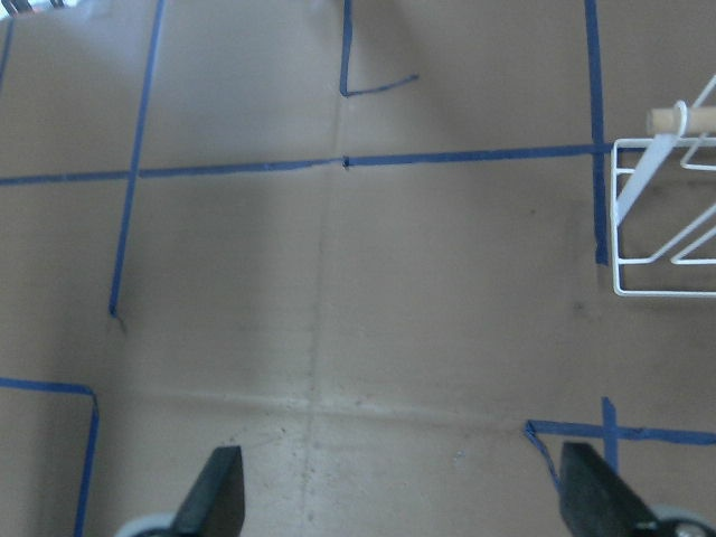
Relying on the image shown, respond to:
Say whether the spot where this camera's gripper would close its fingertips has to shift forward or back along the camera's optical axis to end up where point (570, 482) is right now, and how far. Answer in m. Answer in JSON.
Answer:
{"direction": "back", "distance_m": 0.021}

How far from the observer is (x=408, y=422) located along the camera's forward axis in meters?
0.465

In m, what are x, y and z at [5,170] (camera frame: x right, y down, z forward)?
(-0.468, -0.129, 0.681)

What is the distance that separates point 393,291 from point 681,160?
0.906 ft

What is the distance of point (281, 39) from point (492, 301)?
15.45 inches

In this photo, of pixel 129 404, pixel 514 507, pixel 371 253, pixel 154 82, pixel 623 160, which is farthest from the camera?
pixel 154 82

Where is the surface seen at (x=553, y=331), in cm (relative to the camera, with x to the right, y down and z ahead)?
(16.4, 5.4, 44.3)

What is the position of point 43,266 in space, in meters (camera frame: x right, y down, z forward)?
(-0.388, -0.002, 0.634)

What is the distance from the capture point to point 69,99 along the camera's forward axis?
672mm

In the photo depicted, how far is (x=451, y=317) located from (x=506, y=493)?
0.503ft

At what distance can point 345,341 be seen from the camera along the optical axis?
51.2 centimetres

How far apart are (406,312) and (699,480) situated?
0.261 metres

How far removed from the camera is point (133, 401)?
56.9 centimetres

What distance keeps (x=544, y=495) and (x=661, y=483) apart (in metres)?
0.085

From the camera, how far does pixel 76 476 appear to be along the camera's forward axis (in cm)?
56.7

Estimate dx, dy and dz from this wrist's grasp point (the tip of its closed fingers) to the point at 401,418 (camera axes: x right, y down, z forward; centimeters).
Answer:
(2.5, 7.8, 30.8)

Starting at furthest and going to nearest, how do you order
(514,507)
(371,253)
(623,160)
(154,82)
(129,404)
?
1. (154,82)
2. (129,404)
3. (371,253)
4. (623,160)
5. (514,507)

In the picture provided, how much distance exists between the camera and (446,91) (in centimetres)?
54.6

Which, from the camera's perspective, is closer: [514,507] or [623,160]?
[514,507]

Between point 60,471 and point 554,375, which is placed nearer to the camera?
point 554,375

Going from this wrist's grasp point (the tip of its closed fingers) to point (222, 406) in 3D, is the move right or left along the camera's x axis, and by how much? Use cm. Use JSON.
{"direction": "left", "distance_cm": 15.5}

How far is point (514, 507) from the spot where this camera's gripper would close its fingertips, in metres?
0.309

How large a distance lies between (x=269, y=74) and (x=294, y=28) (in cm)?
6.2

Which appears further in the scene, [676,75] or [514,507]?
[676,75]

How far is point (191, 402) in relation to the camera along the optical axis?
548 mm

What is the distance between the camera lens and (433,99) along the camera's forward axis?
0.548 m

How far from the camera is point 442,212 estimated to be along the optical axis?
51.2 cm
